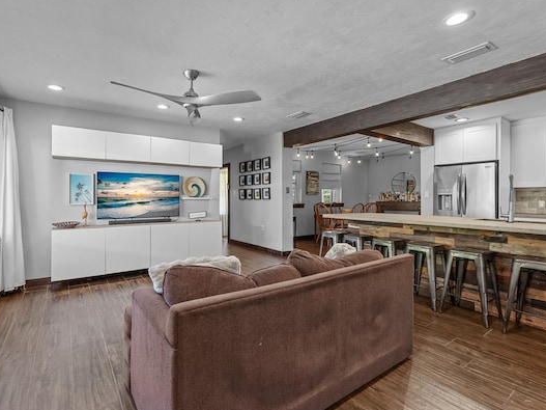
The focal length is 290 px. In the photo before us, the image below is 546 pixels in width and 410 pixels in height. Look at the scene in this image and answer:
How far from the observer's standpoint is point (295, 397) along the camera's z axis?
4.83 feet

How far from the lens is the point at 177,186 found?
488 cm

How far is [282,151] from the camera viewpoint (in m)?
5.80

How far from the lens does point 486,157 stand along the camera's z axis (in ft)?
16.9

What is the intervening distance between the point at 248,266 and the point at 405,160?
623 cm

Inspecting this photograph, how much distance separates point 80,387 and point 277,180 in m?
4.62

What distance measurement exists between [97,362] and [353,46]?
127 inches

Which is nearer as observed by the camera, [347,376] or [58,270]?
[347,376]

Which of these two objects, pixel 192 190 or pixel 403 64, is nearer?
pixel 403 64

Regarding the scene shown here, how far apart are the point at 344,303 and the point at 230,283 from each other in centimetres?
69

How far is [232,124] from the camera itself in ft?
16.6

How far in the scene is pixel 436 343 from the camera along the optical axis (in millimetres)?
2504

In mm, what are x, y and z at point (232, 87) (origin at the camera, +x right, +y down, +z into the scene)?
(-471, -1343, 3265)

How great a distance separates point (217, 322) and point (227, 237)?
22.0 feet

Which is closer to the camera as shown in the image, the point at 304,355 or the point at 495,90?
the point at 304,355

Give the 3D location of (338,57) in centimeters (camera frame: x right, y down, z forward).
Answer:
(60, -136, 270)

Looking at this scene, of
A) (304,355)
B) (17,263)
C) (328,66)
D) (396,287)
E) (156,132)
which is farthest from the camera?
(156,132)

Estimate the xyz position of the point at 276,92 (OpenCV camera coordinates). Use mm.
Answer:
(28, -1380, 3547)

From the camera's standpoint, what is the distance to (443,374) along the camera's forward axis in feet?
6.81

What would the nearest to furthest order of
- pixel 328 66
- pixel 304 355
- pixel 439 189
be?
pixel 304 355 < pixel 328 66 < pixel 439 189

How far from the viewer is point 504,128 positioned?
5.08 meters

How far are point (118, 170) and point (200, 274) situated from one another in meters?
3.73

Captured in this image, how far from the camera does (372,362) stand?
189cm
